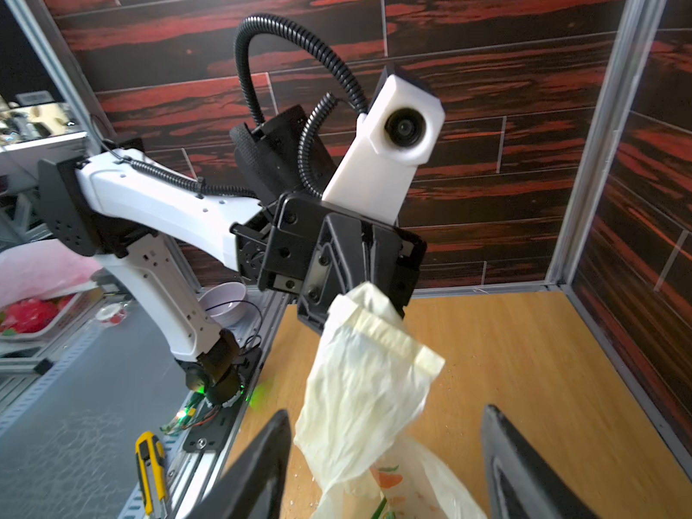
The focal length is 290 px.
| pixel x=582, y=61 depth from viewpoint | 0.473 metres |
| pixel x=125, y=361 depth from viewpoint | 0.733 metres |
| pixel x=485, y=112 depth from viewpoint | 0.544 metres |
| pixel x=340, y=255 depth from viewpoint | 0.147 metres |
| pixel x=254, y=375 depth from viewpoint | 0.643 metres |
| pixel x=107, y=264 depth from viewpoint | 0.410 metres |
